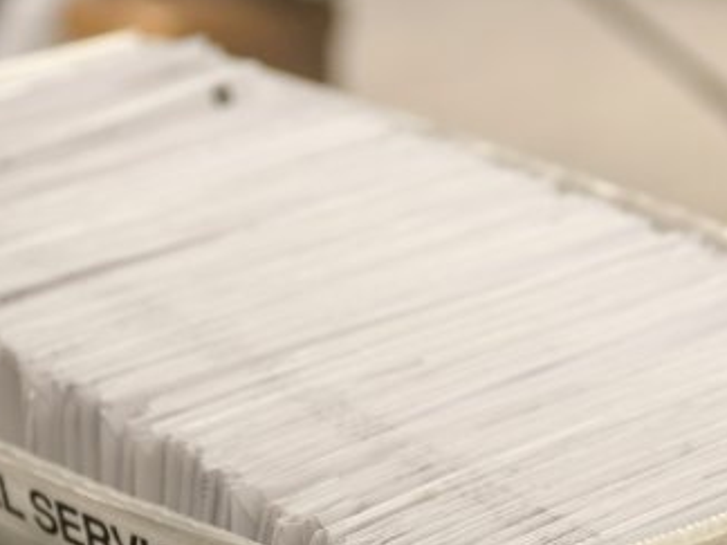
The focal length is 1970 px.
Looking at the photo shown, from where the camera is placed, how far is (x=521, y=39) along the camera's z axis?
5318mm

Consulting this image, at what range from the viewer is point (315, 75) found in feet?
11.8

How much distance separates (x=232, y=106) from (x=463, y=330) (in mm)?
301

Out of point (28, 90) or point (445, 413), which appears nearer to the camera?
point (445, 413)

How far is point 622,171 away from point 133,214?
334 cm

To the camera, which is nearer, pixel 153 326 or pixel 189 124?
pixel 153 326

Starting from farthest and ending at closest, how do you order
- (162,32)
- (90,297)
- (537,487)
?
(162,32), (90,297), (537,487)

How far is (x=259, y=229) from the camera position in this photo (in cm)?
102

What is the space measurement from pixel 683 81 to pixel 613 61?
251mm

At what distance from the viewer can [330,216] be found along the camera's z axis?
1030 mm

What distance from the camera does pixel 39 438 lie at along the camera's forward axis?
0.88 m

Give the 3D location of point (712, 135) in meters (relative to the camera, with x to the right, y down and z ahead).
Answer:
(0.81, -0.32, 4.53)

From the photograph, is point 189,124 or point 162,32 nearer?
point 189,124

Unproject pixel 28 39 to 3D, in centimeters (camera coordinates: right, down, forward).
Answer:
(-63, -44, 368)

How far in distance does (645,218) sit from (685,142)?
11.5ft

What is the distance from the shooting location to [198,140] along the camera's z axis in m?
1.12

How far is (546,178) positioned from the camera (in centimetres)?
109

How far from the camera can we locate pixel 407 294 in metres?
0.95

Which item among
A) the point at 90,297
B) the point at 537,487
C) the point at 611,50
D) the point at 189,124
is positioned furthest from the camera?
the point at 611,50

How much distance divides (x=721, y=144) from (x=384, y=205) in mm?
3536

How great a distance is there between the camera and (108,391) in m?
0.86

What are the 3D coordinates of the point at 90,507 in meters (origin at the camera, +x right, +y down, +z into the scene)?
(-0.11, 0.09, 0.79)

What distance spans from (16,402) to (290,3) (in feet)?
9.02
